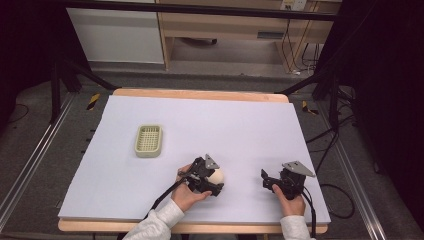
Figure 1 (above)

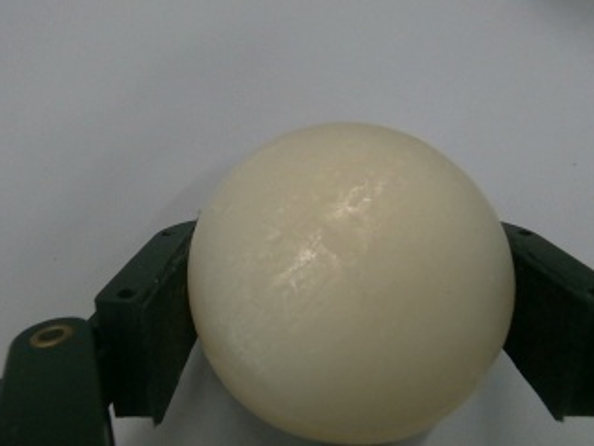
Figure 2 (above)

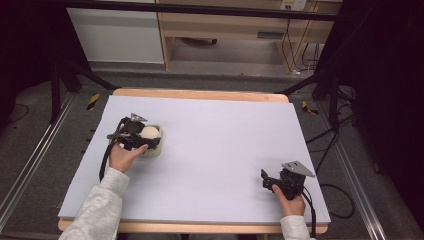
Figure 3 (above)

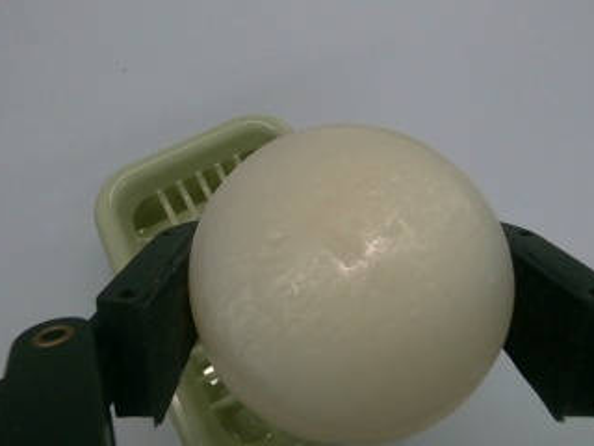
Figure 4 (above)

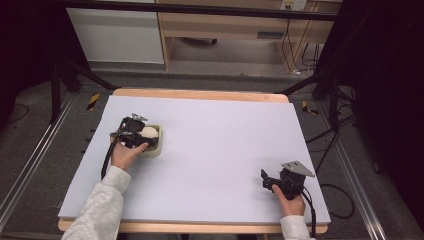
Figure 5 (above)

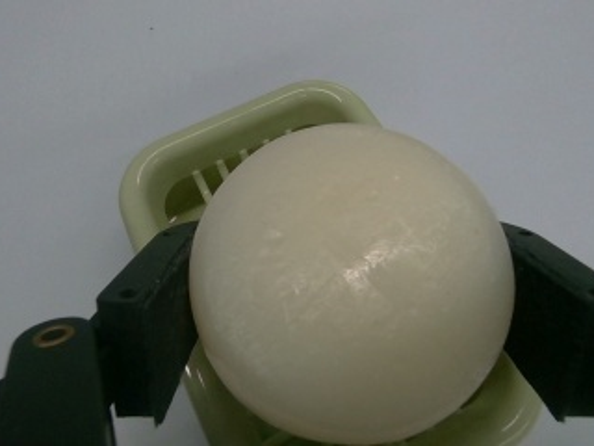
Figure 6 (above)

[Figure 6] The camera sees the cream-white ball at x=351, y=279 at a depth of 6.7cm.
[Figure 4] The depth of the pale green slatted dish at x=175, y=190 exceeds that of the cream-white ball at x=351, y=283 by 10.2cm.
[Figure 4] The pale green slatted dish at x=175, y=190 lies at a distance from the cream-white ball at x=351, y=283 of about 12.1cm.
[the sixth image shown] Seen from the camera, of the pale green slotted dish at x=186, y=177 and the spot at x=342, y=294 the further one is the pale green slotted dish at x=186, y=177.
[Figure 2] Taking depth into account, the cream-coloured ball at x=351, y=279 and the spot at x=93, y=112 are 10.7cm apart.
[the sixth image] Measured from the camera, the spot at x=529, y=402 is 10.2cm away.
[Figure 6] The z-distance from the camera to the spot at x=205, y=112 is 17.2cm.
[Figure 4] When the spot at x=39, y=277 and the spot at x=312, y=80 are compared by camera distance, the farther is the spot at x=312, y=80.
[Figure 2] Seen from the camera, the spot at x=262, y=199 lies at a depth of 7.3cm.
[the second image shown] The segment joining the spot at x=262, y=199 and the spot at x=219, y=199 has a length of 1.0cm.
